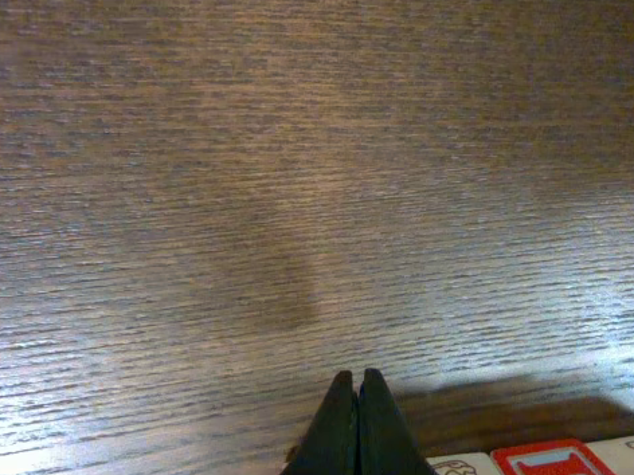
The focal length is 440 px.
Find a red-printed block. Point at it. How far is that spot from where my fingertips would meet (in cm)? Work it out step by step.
Where the fingertips would meet: at (358, 392), depth ≈ 9.5 cm
Red-printed block: at (559, 459), depth ≈ 12.5 cm
Forward = object depth - fingertip depth = 12.5 - 9.5 = 3.0 cm
Right of the fingertips ≈ 5.8 cm
Down from the fingertips ≈ 3.0 cm
Distance = √(forward² + right² + down²) = √(3.0² + 5.8² + 3.0²) = 7.2 cm
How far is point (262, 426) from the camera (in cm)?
11.6
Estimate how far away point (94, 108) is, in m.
0.093
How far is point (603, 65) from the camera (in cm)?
11.1
